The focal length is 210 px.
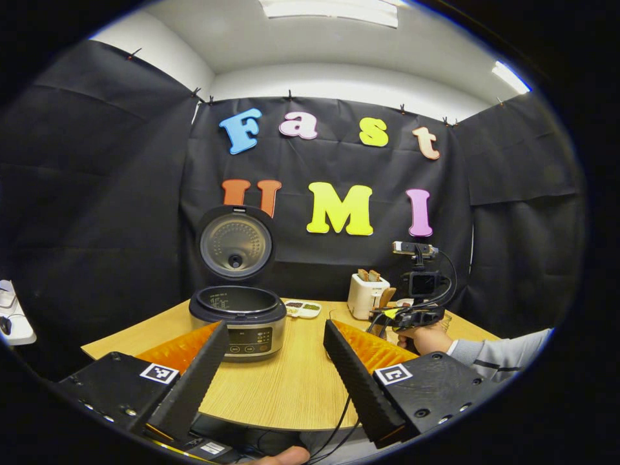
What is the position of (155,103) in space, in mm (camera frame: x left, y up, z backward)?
(748, 771, -613)

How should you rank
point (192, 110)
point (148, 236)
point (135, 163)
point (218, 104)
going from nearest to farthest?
1. point (135, 163)
2. point (148, 236)
3. point (192, 110)
4. point (218, 104)

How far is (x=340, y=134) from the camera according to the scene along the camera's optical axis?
1.066 m

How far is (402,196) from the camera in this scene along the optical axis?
3.373 feet

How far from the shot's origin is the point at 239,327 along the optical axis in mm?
338

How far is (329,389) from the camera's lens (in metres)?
0.293

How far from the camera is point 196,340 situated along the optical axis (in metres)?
0.103

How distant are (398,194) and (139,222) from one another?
1.313 metres

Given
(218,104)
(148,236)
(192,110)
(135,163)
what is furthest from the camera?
(218,104)

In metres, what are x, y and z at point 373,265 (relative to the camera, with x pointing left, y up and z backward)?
(-0.324, -0.184, -0.995)

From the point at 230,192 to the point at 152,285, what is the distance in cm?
68.7

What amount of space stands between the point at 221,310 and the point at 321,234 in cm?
71.6

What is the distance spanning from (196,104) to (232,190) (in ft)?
2.439

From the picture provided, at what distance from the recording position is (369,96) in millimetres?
1161

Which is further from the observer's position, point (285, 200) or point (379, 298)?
point (285, 200)

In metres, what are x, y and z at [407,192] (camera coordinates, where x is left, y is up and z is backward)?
(-0.536, 0.247, -1.019)

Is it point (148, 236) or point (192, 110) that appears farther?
point (192, 110)

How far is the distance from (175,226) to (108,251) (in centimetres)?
42.5

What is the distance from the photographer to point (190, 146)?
3.149 ft

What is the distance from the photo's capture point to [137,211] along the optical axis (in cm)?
68.5

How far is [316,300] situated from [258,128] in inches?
43.33

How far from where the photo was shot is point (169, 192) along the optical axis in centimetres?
86.6

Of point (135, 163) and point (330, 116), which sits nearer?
point (135, 163)
